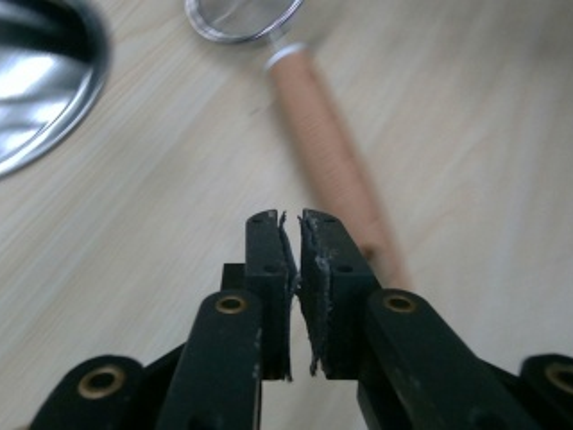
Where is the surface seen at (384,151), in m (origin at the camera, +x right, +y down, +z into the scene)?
(0.048, -0.032, 0.198)

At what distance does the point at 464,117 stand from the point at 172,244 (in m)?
0.163

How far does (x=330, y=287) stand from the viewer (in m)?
0.076

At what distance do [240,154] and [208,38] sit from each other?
3.25 inches

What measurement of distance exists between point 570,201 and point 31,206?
10.05 inches

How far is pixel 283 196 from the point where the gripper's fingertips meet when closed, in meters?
0.074

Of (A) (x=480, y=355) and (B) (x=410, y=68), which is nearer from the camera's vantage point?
(A) (x=480, y=355)

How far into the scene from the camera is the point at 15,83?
0.649ft

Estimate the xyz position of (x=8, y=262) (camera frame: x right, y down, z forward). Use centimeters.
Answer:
(-12.4, 2.1, 16.3)

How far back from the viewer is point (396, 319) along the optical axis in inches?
2.60

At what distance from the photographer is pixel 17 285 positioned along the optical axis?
0.160 meters

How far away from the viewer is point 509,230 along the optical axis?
0.605 feet

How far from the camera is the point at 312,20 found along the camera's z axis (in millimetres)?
234

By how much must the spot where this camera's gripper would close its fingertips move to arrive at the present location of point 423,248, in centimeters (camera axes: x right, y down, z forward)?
(5.9, 0.7, 6.4)

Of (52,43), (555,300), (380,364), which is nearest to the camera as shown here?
(380,364)

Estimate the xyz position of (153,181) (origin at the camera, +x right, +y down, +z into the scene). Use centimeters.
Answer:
(-6.5, -1.6, 18.4)

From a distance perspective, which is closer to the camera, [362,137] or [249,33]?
[362,137]

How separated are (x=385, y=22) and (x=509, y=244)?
0.477 ft

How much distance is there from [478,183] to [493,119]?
0.042 meters

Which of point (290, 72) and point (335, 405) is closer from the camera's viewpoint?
point (335, 405)

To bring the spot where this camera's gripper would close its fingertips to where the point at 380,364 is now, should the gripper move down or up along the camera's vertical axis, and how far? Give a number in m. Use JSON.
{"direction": "down", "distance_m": 0.019}

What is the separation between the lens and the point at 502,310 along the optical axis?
169 mm

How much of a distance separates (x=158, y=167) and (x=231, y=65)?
2.94 inches

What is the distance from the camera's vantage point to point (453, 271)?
0.175m

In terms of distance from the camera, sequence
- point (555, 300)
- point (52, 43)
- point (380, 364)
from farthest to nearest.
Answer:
point (52, 43), point (555, 300), point (380, 364)

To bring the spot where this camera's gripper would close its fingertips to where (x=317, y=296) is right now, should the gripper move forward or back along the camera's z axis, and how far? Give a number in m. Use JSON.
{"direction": "back", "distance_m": 0.033}

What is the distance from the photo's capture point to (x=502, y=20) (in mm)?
241
